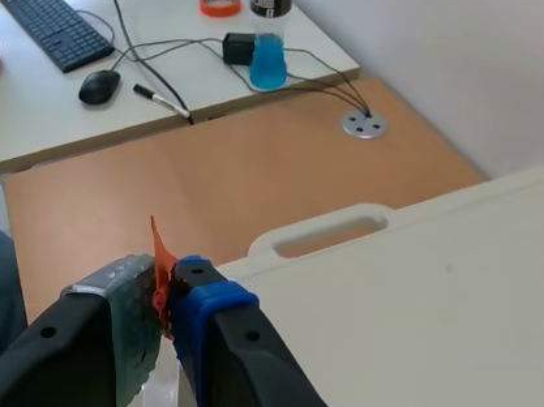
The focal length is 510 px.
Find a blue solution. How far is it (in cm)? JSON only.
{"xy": [269, 71], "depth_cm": 89.8}
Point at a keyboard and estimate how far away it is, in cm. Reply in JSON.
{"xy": [69, 41], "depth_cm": 102.4}
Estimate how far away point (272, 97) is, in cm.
91.1
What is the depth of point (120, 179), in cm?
80.7
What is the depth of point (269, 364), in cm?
8.1
